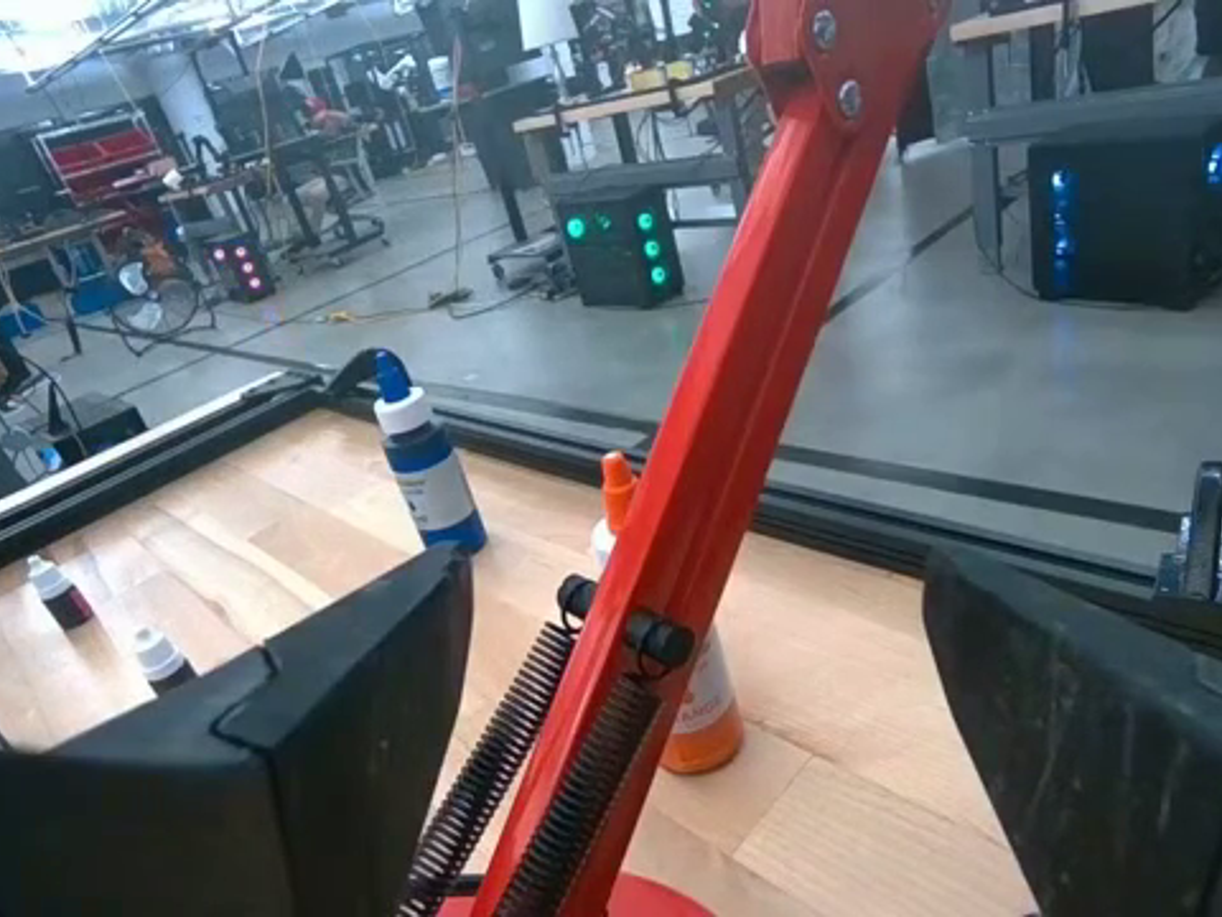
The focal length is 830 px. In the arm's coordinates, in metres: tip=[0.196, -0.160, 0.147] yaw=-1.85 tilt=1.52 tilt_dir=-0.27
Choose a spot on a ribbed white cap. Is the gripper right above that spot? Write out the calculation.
Ribbed white cap: pixel (403, 416)
Spot straight below the gripper: below the picture
Offset right in the picture: about -0.144 m
Offset up in the picture: about 0.303 m
Picture right, in the arm's axes = (cos(yaw), sin(yaw)) = (cos(-1.85), sin(-1.85)) = (-0.276, -0.961)
Picture up, in the arm's axes = (-sin(yaw), cos(yaw)) = (0.961, -0.276)
Move = offset right * picture right + offset up * picture up = -0.144 * (-0.276, -0.961) + 0.303 * (0.961, -0.276) = (0.331, 0.055) m
Target = tip + move = (0.196, -0.160) + (0.331, 0.055) = (0.527, -0.105) m
Length of the move = sqrt(0.331^2 + 0.055^2) = 0.336 m
Lined up (within 0.02 m)? 0.336 >= 0.02, so no
